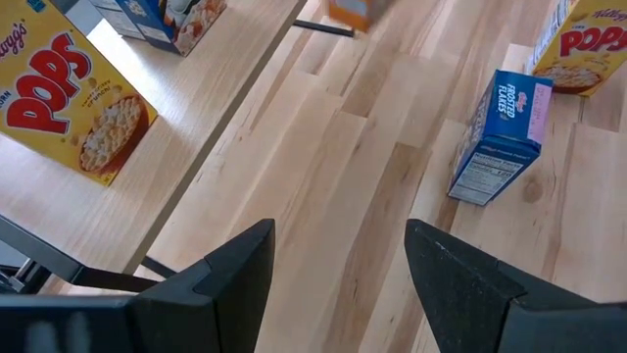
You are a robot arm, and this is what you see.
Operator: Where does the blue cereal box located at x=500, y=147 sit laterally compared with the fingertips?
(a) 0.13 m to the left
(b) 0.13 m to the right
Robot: (b)
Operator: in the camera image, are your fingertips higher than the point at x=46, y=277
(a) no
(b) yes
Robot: (b)
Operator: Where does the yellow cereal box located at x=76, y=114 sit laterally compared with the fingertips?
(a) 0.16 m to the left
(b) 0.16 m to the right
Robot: (a)
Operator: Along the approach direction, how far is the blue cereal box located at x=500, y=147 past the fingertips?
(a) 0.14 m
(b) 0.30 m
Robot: (a)
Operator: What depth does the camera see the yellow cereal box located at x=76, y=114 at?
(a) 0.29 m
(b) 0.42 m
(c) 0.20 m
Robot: (c)
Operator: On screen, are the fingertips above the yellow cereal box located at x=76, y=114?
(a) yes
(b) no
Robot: (b)
